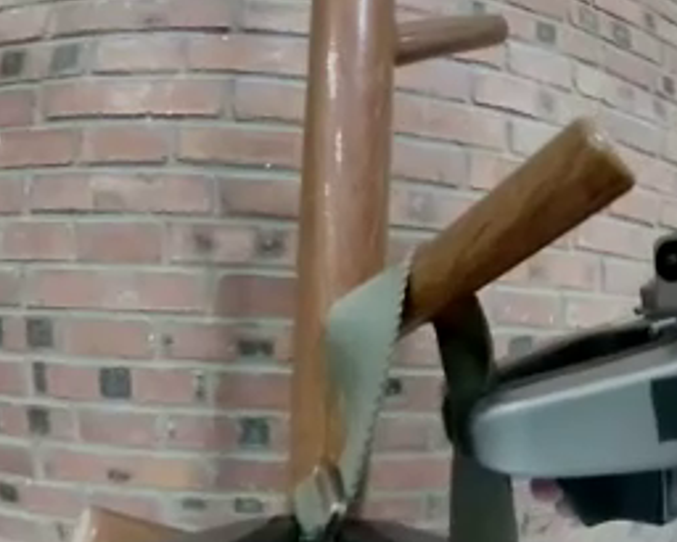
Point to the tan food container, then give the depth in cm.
tan food container not found
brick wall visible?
yes
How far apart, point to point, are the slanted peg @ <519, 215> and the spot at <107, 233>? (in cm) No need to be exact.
~47 cm
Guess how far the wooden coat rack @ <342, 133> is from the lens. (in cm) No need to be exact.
~13 cm
